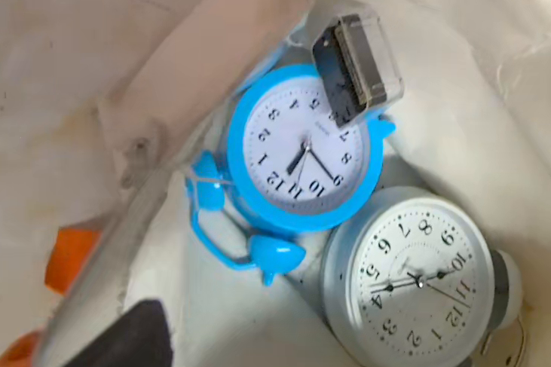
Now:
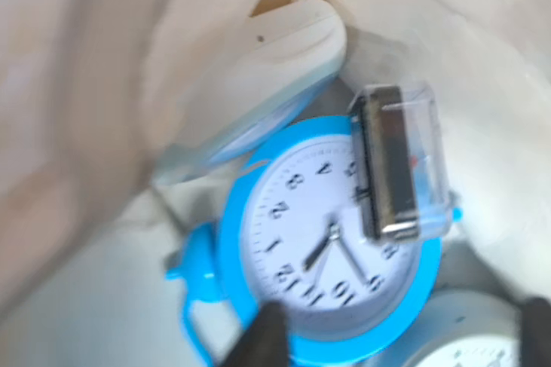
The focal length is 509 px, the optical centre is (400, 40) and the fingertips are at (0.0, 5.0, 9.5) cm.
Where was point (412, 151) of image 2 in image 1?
[374, 51]
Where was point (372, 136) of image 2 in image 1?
[345, 46]
